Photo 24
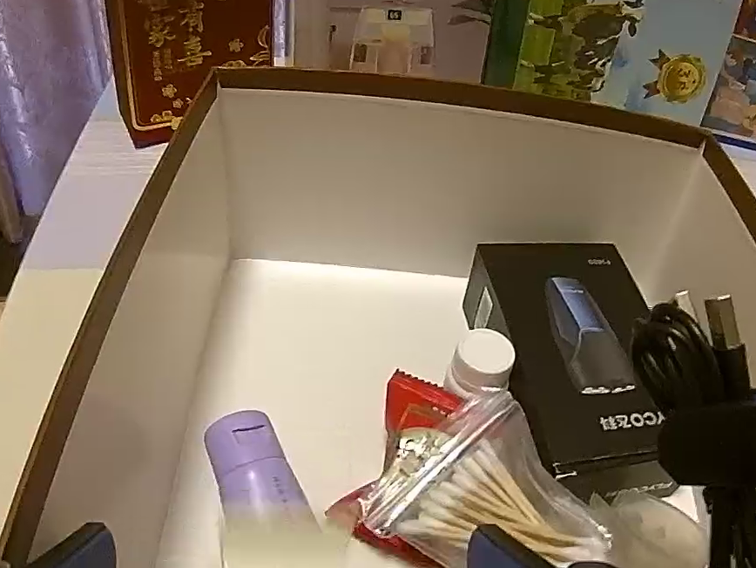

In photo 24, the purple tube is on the left.
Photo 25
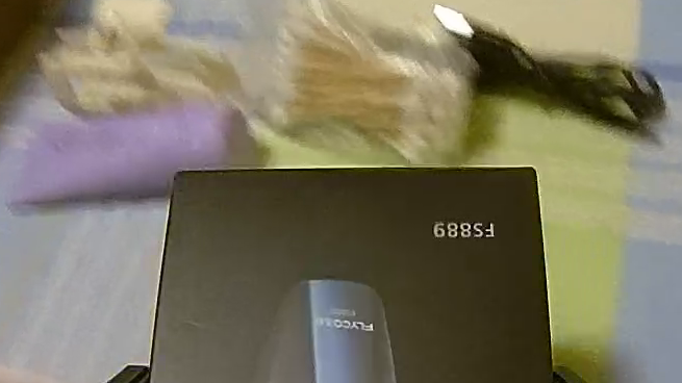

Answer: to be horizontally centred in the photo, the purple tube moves right.
